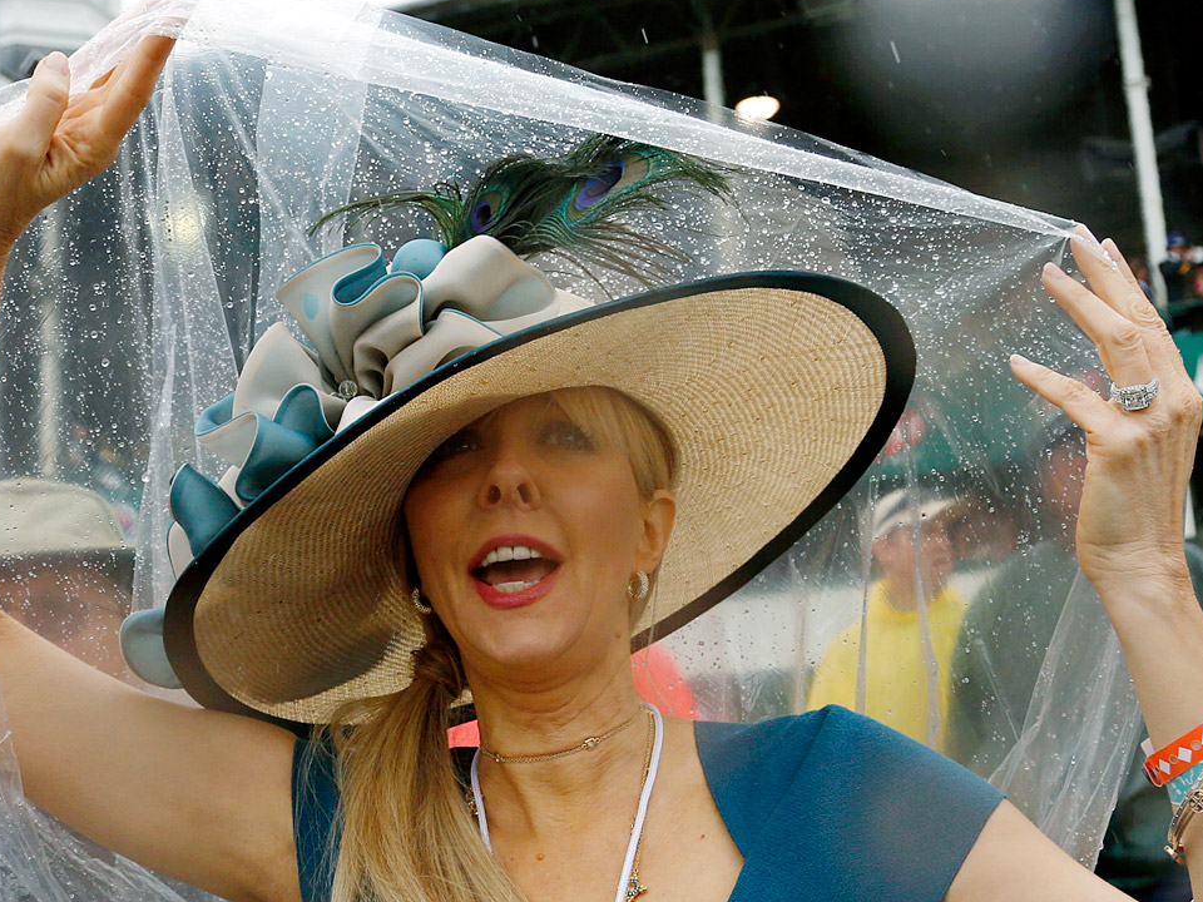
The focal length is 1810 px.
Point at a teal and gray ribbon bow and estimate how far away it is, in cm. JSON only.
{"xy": [340, 377], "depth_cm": 106.1}
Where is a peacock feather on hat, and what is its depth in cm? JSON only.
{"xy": [557, 209], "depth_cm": 111.3}
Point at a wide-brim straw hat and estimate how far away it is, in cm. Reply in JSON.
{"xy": [674, 353], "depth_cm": 107.6}
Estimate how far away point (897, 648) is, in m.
1.216
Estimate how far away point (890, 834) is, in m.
0.965
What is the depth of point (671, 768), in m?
1.069
